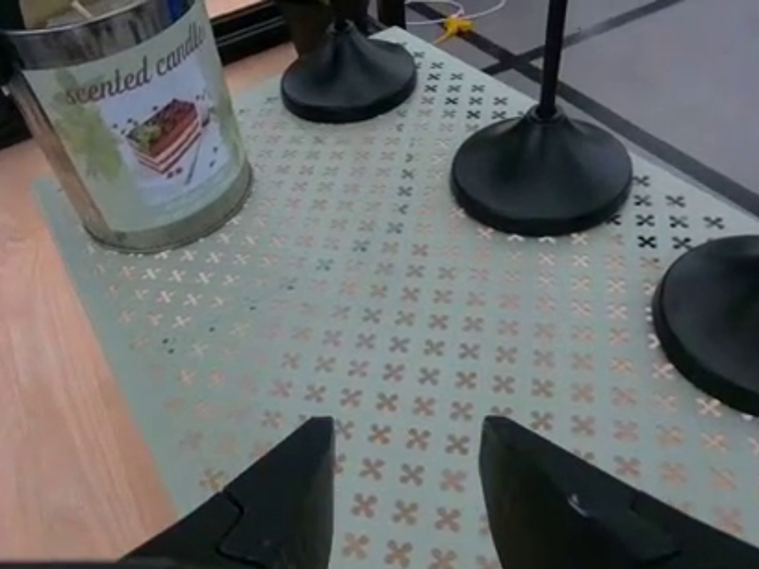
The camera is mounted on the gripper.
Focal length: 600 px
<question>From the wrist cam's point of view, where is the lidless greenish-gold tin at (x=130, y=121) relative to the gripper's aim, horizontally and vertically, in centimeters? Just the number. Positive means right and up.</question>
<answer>[-8.3, 5.3]</answer>
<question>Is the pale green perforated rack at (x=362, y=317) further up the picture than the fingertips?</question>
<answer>yes</answer>
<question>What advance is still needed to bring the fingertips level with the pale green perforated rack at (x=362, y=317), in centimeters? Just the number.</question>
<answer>10.7</answer>
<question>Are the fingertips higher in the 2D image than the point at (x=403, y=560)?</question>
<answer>yes</answer>
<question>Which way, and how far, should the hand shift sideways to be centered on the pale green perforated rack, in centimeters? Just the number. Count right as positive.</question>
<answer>-0.4</answer>
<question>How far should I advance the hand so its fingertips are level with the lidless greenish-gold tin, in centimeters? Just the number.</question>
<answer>11.8</answer>
